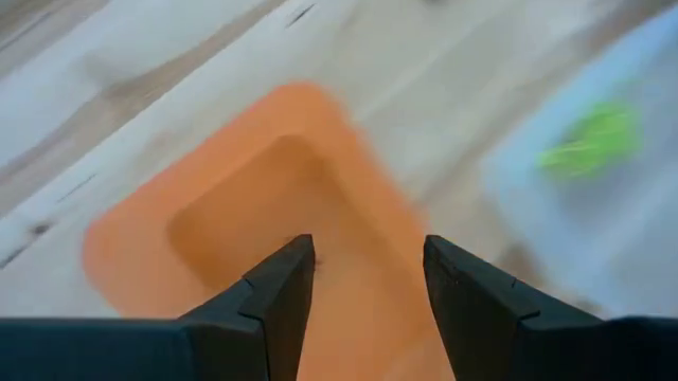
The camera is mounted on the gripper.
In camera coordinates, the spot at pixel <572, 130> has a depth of 24.1 cm.
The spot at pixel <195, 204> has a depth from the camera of 20.0 cm.
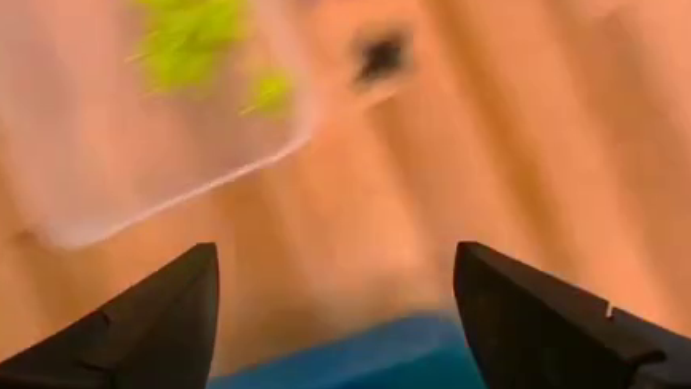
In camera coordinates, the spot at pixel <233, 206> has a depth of 26.0 cm.
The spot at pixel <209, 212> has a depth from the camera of 26.2 cm.
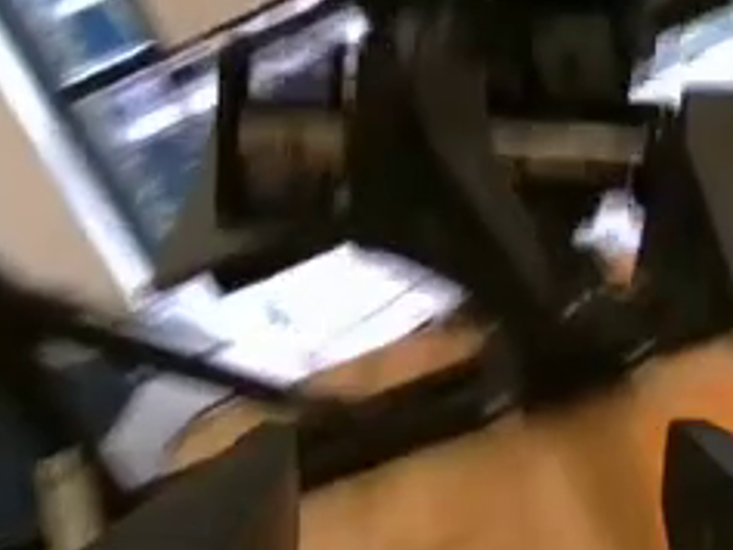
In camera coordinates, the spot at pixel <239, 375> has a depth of 73.8 cm.
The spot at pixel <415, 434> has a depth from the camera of 75.0 cm.
